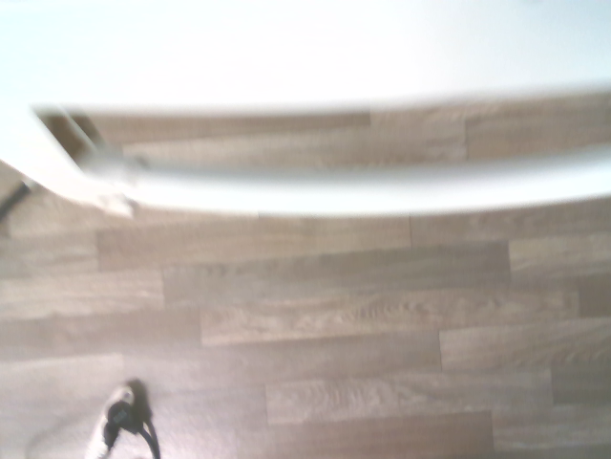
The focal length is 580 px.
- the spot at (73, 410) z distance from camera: 36.9 inches
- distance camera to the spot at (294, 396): 36.7 inches
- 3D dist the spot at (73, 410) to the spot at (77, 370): 2.5 inches
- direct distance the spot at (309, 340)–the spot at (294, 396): 3.6 inches
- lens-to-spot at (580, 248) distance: 36.6 inches
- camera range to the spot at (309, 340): 36.7 inches
